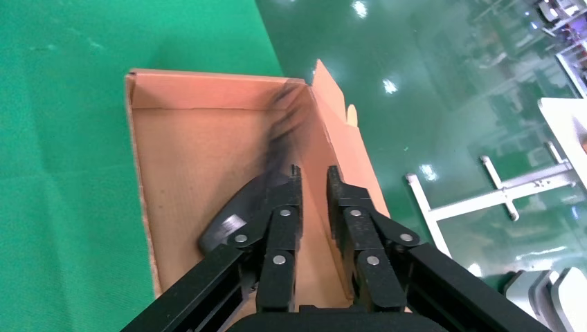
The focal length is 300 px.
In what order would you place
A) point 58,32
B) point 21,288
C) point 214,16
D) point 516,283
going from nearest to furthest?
point 21,288
point 58,32
point 214,16
point 516,283

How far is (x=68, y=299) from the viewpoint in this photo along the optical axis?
23.4 centimetres

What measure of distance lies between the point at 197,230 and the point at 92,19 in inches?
10.67

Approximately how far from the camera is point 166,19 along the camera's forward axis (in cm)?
39.1

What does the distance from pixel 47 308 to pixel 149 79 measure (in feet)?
0.669

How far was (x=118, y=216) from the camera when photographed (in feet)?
0.898

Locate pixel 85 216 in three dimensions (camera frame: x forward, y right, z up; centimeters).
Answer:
(26.1, -18.3, -4.1)

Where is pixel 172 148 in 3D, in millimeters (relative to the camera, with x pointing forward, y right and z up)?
(314, -128, 22)

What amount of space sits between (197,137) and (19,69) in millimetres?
171

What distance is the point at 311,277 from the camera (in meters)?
0.315

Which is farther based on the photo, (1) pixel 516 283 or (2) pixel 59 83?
(1) pixel 516 283

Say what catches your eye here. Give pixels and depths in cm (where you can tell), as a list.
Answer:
- mouse (228, 218)
- box (180, 160): 31.3 cm

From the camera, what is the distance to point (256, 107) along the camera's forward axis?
378 mm

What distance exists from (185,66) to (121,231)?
0.214 metres

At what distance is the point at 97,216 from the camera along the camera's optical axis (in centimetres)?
26.5

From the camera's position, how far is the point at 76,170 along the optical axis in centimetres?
27.1

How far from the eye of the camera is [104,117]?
302mm

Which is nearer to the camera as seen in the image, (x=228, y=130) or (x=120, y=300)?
(x=120, y=300)
